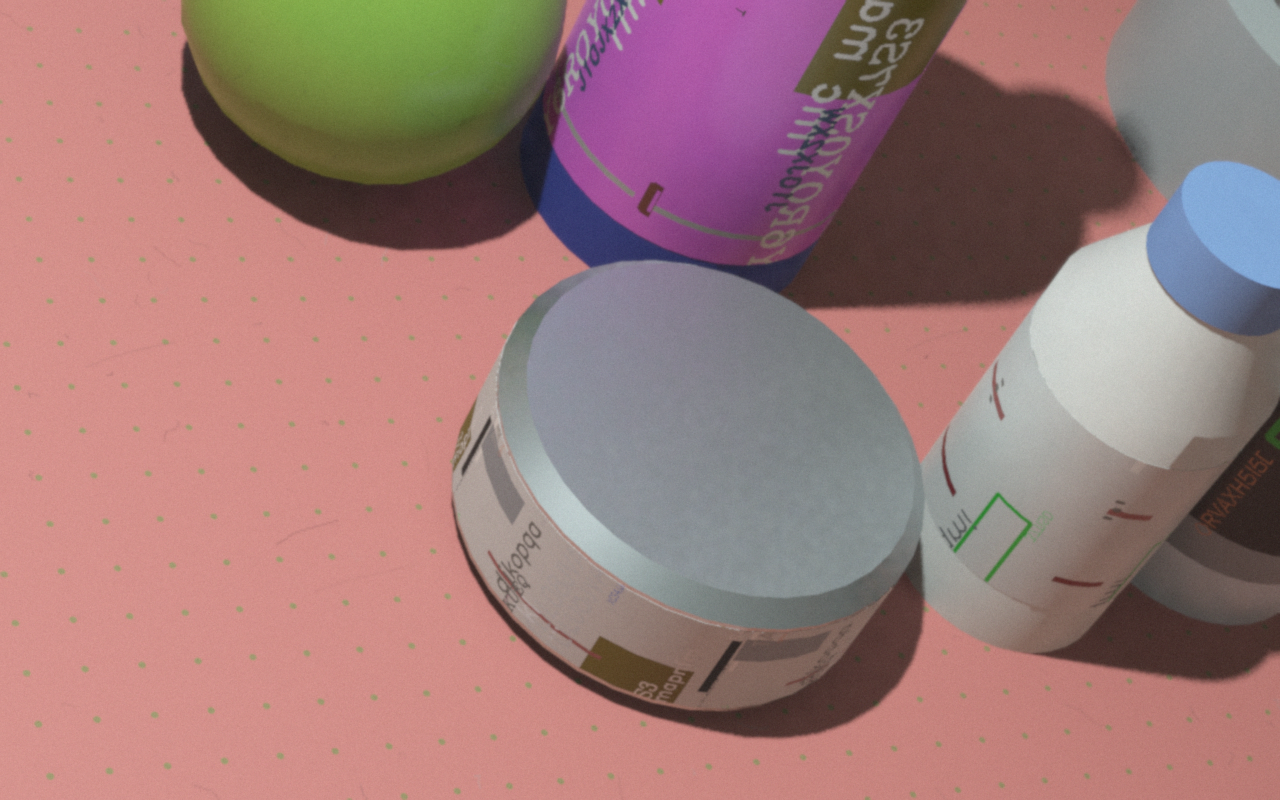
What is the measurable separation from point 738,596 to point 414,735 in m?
0.062

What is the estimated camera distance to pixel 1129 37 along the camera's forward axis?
692 millimetres

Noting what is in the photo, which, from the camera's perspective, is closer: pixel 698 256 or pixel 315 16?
pixel 315 16

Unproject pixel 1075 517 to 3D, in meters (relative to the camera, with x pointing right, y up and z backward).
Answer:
(0.081, -0.022, -0.538)

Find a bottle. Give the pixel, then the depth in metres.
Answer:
(1106,416), 0.521 metres

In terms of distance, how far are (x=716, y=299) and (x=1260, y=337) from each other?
0.102 meters

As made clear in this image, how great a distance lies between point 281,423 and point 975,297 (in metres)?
0.171

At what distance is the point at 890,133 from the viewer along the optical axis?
25.82 inches

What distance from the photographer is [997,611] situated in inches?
22.09

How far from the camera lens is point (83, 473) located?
51.3cm

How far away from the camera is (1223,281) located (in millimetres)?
503

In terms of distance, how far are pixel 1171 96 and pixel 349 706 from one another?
0.893 feet

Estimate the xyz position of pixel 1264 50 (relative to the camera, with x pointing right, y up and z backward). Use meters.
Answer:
(0.140, 0.078, -0.645)

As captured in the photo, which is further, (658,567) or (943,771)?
(943,771)

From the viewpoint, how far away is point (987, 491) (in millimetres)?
547

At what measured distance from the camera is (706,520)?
0.513m

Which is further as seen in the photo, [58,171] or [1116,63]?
[1116,63]

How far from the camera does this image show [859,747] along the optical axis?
1.770 feet
